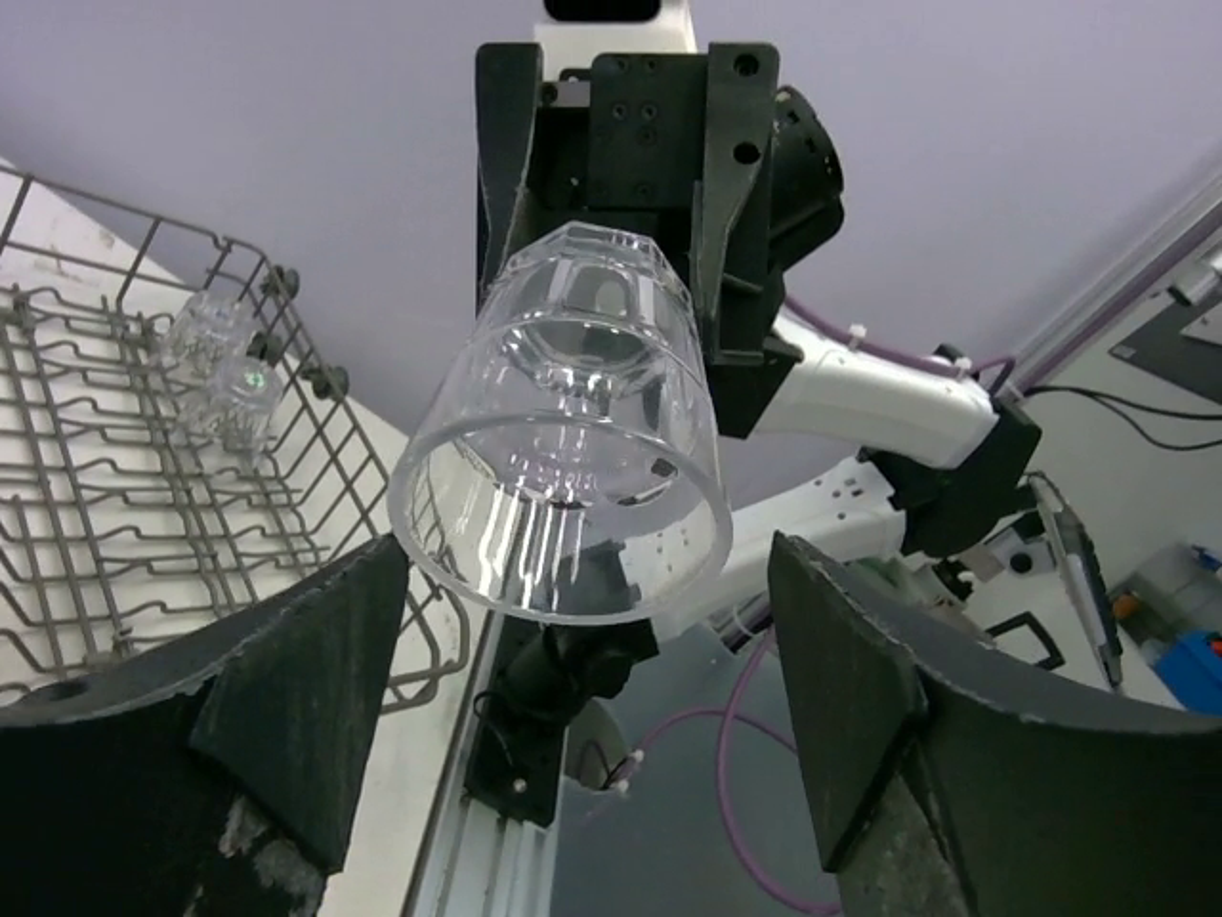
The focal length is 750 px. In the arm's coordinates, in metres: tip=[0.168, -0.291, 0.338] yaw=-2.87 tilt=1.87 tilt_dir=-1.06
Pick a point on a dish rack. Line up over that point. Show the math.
Dish rack: pixel (142, 535)
Going straight down, the gripper lands at: (581, 587)
Error right in the picture ≈ -0.132 m
Error up in the picture ≈ 0.279 m
Picture right, in the arm's axes = (cos(yaw), sin(yaw)) = (cos(-2.87), sin(-2.87)) = (-0.963, -0.268)
Picture up, in the arm's axes = (-sin(yaw), cos(yaw)) = (0.268, -0.963)
Move = error right · picture right + error up · picture up = -0.132 · (-0.963, -0.268) + 0.279 · (0.268, -0.963) = (0.202, -0.233) m
Target = tip + move = (0.168, -0.291) + (0.202, -0.233) = (0.370, -0.524) m
Length of the move = √(0.202² + (-0.233)²) = 0.308 m
Lined up before the move (within 0.02 m)? 0.308 ≥ 0.02, so no
